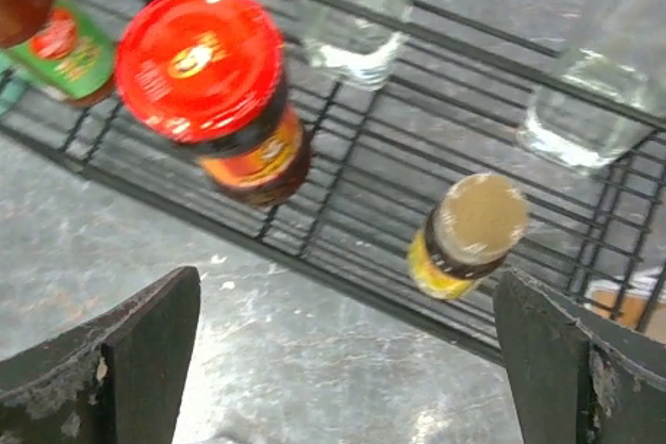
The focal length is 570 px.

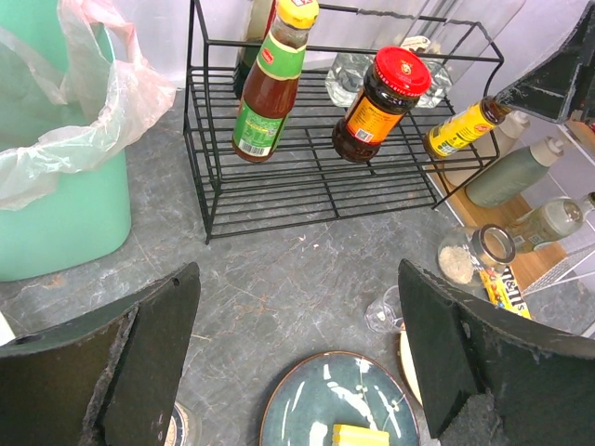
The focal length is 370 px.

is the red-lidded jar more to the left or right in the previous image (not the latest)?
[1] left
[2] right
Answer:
[1] left
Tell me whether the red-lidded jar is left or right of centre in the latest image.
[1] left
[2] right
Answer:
[2] right
